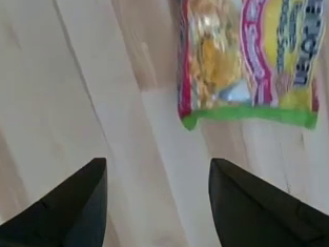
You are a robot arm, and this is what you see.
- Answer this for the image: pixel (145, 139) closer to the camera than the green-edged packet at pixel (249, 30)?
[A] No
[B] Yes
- A
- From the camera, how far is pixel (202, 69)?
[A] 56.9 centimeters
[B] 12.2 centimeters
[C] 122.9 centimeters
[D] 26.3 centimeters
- D
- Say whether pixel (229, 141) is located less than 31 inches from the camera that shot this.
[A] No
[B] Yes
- B
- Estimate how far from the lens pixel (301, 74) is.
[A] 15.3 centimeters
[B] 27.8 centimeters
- B
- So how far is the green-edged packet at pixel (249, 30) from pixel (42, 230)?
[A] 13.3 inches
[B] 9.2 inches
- B
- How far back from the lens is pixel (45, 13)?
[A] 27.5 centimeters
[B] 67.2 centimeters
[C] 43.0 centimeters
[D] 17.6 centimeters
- A
